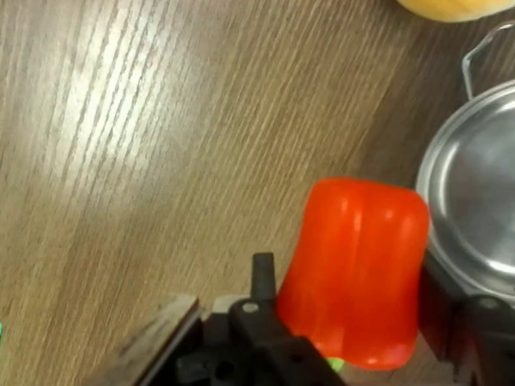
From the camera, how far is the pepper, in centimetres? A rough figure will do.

15 centimetres

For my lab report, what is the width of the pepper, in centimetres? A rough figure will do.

4 centimetres

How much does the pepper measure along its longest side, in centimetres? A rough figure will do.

6 centimetres

